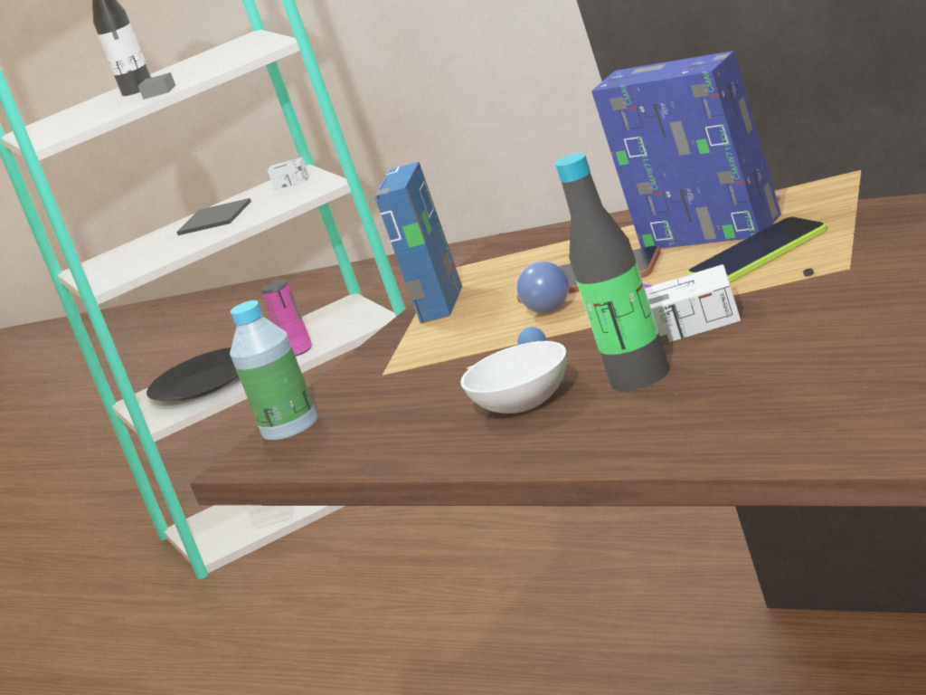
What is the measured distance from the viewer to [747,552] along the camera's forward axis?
11.159ft

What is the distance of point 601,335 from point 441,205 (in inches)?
124.45

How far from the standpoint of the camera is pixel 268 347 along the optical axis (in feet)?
7.56

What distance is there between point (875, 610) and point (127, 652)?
1.34m

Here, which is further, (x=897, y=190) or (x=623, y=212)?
(x=623, y=212)

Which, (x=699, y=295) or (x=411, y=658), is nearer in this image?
(x=699, y=295)

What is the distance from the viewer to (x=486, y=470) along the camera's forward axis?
2087 mm

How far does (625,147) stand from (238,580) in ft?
5.54

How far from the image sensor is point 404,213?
8.117 feet

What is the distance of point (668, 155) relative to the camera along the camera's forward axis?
2.43 metres

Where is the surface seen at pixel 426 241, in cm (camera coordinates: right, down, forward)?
(-4.1, -11.9, 249.3)

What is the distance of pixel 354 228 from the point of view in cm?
538.8

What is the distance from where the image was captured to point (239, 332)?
2313 millimetres

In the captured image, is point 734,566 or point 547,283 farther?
point 734,566

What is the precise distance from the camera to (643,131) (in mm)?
2435

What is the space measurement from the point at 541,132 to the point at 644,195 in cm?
265.0

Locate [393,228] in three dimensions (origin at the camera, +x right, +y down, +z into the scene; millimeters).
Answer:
(-77, -132, 2484)
